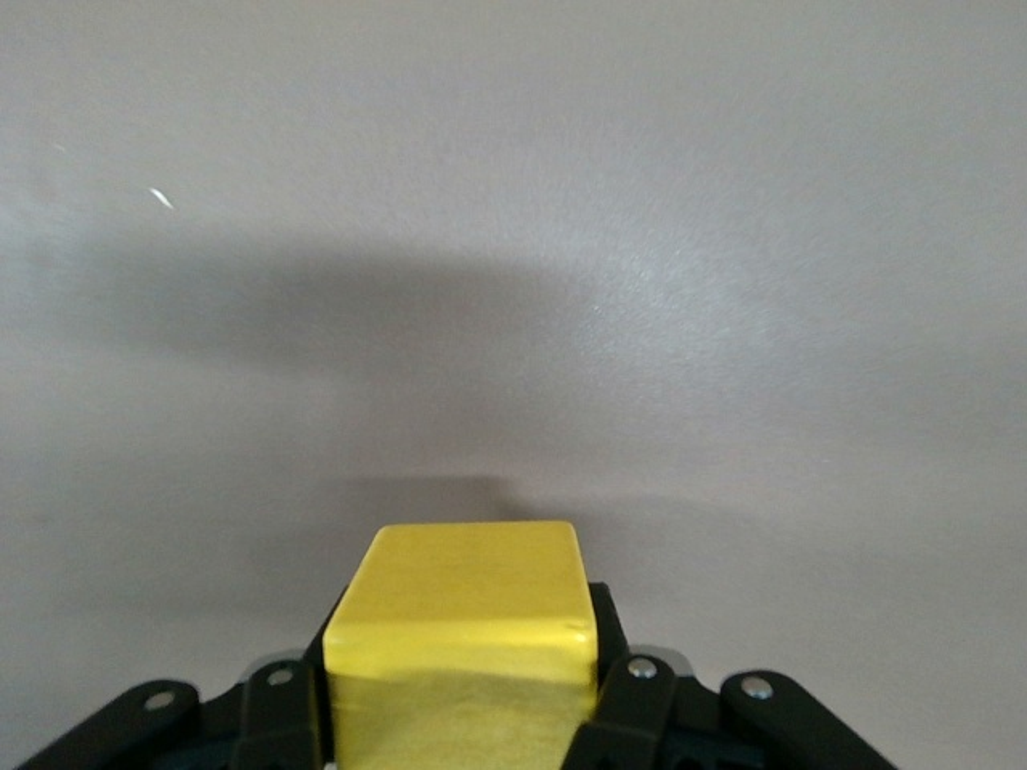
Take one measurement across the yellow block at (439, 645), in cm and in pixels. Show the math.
Actual size ≈ 5.0 cm
Edge pixels: (324, 645), (596, 645)
Size in pixels = 596 - 324 = 272 px
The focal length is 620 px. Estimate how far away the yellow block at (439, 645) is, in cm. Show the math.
Depth = focal length × actual size / size in pixels = 620 × 5.0 / 272 = 11.4 cm
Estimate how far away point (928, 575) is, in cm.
20.2
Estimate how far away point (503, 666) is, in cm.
11.4
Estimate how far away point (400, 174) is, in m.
0.180
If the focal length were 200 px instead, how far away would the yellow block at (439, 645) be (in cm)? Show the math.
Depth = focal length × actual size / size in pixels = 200 × 5.0 / 272 = 3.7 cm
